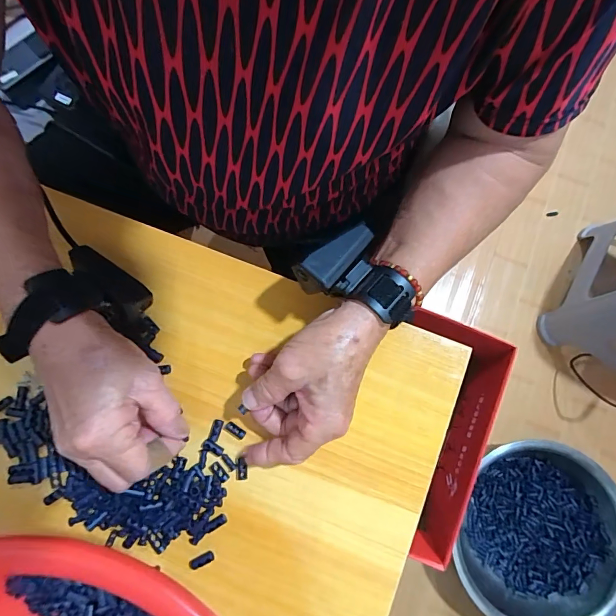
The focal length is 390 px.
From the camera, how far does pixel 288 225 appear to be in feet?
1.38

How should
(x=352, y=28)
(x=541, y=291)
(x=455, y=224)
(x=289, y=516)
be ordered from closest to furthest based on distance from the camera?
(x=352, y=28) → (x=455, y=224) → (x=289, y=516) → (x=541, y=291)

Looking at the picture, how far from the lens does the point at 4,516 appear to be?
33.6 cm

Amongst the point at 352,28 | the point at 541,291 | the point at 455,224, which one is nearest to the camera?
the point at 352,28

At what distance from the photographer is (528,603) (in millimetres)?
765

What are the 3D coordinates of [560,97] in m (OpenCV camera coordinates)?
(0.165, -0.138, 0.256)

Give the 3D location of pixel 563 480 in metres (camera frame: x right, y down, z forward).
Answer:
(0.517, 0.349, 0.793)

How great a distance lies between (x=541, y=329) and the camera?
0.87m

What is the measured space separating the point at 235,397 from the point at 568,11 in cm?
34.8

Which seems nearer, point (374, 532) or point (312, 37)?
point (312, 37)

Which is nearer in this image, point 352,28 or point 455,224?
point 352,28

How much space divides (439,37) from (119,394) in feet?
0.97

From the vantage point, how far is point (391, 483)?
1.117 feet

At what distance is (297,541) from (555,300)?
0.83 metres

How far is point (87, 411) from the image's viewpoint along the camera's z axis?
10.19 inches

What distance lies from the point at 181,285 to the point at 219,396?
11.3 centimetres

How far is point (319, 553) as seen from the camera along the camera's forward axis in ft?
1.11

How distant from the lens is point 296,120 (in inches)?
10.34

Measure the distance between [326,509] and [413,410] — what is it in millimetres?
116

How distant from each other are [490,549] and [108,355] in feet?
2.85

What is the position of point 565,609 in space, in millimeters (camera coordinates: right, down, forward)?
(488, 572, 743)

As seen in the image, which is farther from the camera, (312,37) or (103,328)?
(103,328)

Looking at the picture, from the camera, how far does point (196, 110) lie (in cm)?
28.3
